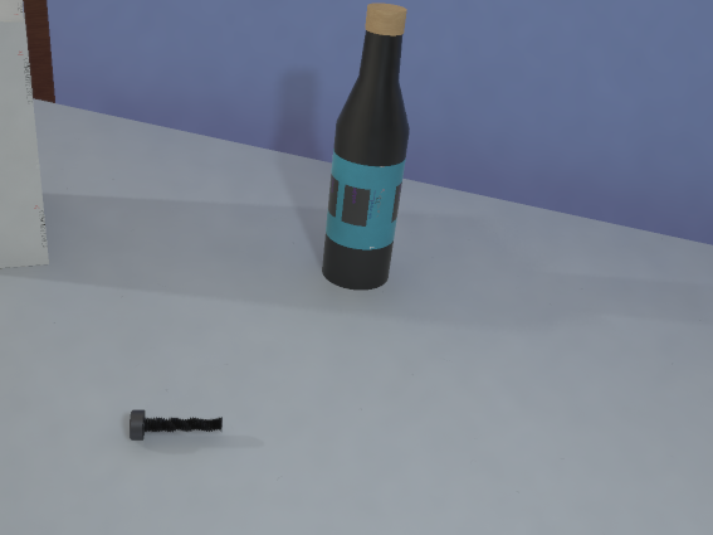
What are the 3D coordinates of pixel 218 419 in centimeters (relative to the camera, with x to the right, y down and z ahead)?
(-8.8, 9.7, 50.5)

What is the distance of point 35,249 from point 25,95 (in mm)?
132

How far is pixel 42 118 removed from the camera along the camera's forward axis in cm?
95.9

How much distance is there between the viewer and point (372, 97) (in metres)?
0.61

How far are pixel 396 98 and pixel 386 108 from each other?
1.3 centimetres

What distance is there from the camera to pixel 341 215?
660 mm

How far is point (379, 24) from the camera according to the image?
0.59 metres

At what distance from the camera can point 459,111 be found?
3.109 feet

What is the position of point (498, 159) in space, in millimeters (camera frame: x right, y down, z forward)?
(171, -130, 960)

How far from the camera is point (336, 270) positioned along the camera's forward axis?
684 mm

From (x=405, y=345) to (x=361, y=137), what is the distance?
16.6cm

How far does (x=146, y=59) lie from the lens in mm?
1039

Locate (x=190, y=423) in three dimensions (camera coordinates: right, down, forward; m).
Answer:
(-0.104, 0.098, 0.499)

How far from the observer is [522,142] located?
0.94 metres

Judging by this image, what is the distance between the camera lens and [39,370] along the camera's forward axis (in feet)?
1.80

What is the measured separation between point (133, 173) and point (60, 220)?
130 millimetres

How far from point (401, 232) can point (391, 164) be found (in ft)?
0.55
